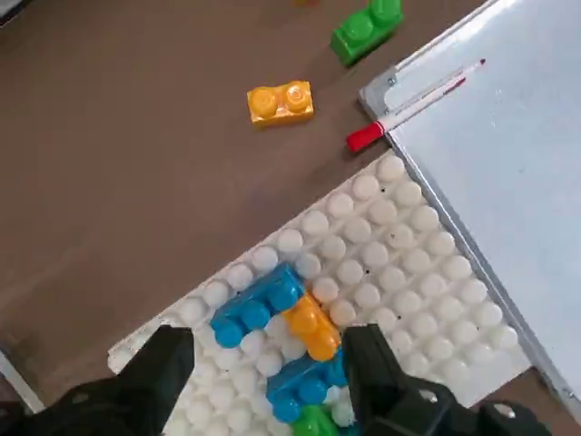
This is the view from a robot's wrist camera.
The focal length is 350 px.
Measured in 3D, the distance from the blue block at (277, 291) to the green block at (369, 26) is 25.9 cm.
The camera is separated from the green block at (369, 26) by 32.3 cm.
The direct distance between the baseplate at (376, 256) and the orange-yellow block at (285, 104) works out to 17.7 cm.
Taking its longest dimension, the blue block at (277, 291) measures about 9.6 cm.
